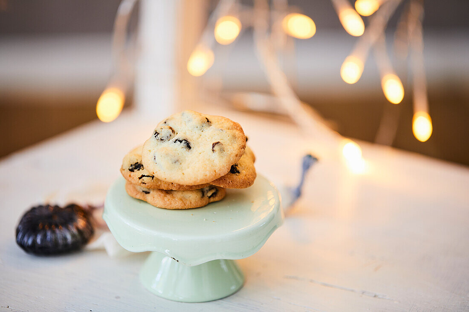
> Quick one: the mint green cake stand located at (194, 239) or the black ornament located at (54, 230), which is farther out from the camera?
My answer is the black ornament.
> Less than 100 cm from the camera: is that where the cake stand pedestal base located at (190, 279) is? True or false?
true
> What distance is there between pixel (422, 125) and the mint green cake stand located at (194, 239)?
Best guess: 36.8 cm.
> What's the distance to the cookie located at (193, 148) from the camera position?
I'd say 44.2 cm.
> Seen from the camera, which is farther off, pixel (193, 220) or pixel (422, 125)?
Pixel (422, 125) is farther.
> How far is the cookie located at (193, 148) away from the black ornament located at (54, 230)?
Somewhere around 13.9 cm.
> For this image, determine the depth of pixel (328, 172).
It's roughly 73.0 cm from the lens.
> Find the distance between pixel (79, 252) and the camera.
Close to 52.4 cm.
